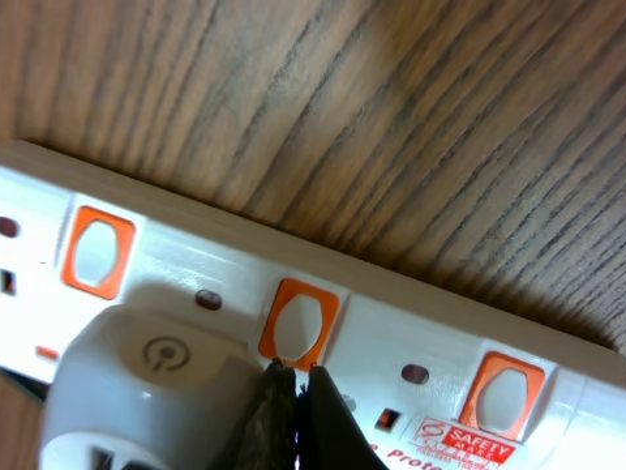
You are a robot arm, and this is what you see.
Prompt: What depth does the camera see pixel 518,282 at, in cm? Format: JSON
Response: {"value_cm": 11.7}

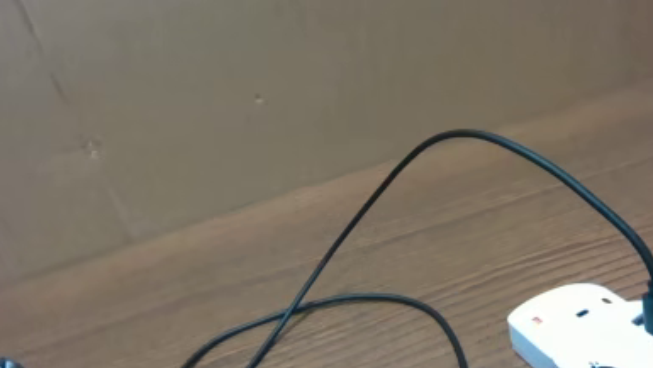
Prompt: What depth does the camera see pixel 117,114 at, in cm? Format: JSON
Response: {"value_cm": 58.4}

